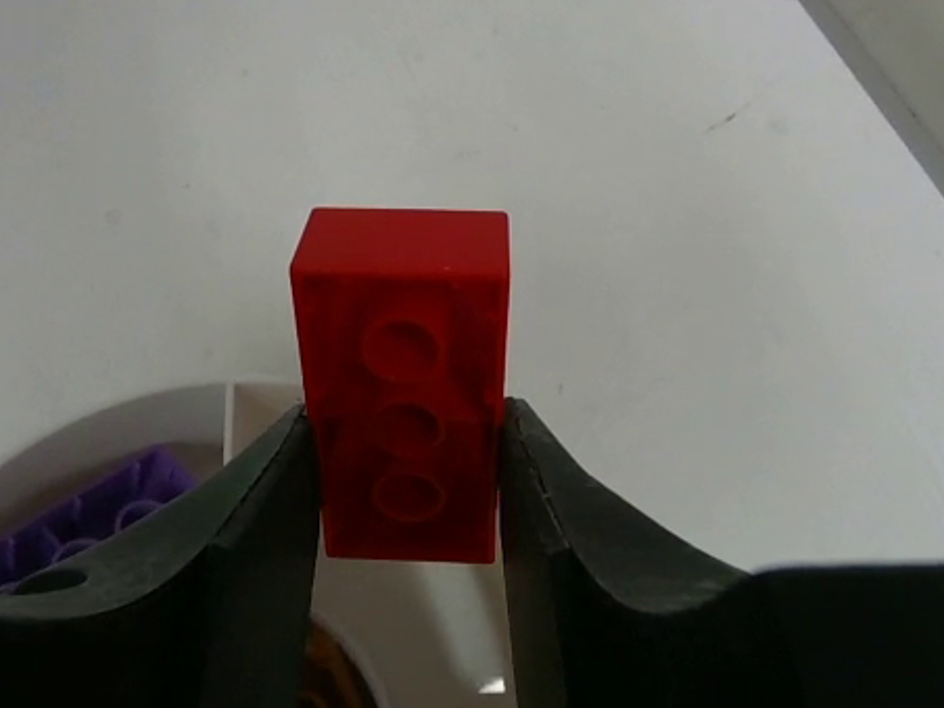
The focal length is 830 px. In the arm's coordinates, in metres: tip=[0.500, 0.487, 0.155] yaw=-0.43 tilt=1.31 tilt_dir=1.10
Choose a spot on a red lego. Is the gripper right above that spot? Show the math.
Red lego: at (402, 293)
Where the gripper would land: (412, 421)
Offset right in the picture ~ -0.004 m
Offset up in the picture ~ 0.008 m
Picture right, in the arm's axes = (cos(yaw), sin(yaw)) = (cos(-0.43), sin(-0.43)) = (0.909, -0.417)
Picture up, in the arm's axes = (-sin(yaw), cos(yaw)) = (0.417, 0.909)
Move = offset right * picture right + offset up * picture up = -0.004 * (0.909, -0.417) + 0.008 * (0.417, 0.909) = (0.000, 0.009) m
New position = tip + move = (0.500, 0.487) + (0.000, 0.009) = (0.500, 0.496) m
Distance to move = sqrt(0.000**2 + 0.009**2) = 0.009 m
Lined up (within 0.02 m)? 0.009 < 0.02, so yes
